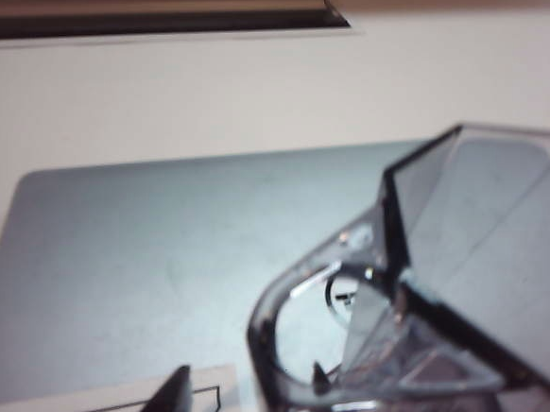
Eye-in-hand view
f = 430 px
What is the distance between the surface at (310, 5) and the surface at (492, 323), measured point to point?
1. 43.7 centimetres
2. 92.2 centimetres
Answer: 1.
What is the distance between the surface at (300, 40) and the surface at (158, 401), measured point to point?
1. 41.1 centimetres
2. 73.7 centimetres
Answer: 1.
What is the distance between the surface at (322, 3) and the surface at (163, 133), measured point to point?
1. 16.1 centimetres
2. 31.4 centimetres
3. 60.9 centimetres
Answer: 2.
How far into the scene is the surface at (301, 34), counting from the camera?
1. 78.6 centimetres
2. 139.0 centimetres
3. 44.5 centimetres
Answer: 3.
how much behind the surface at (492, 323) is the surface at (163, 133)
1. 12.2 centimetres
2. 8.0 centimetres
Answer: 1.
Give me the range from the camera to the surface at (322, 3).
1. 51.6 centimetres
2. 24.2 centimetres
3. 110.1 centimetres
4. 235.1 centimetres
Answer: 1.
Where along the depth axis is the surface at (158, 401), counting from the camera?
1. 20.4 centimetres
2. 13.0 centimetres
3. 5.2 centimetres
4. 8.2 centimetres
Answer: 4.
